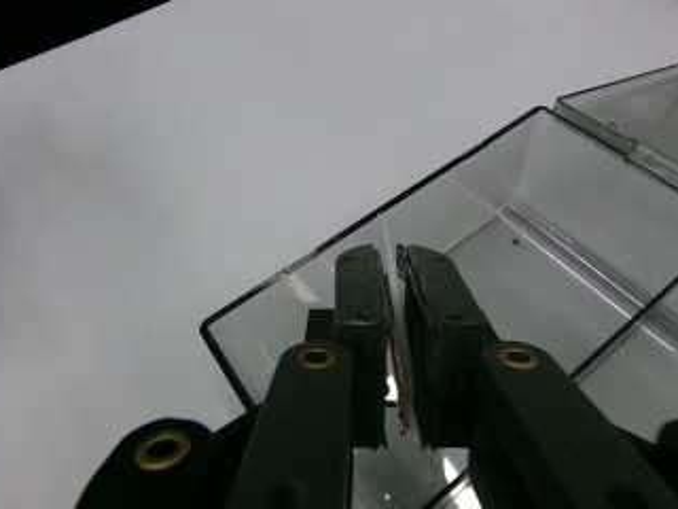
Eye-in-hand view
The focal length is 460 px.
**Seen from the camera, which is farther off, the spot at pixel (3, 423) or the spot at pixel (123, 474)?**
The spot at pixel (3, 423) lies farther out.

**Which object lies further away from the lens, the spot at pixel (34, 257) or the spot at pixel (488, 454)?**
The spot at pixel (34, 257) is further.

**Estimate the distance from the camera to the spot at pixel (621, 64). Use m. A rough figure will do.**
0.22 meters from the camera.

**Determine whether the spot at pixel (225, 302) is positioned farther from the camera than the spot at pixel (123, 168).**
no

**For the log: distance between the spot at pixel (123, 168) and the spot at pixel (34, 257) in m? A rough figure will do.**
roughly 0.06 meters

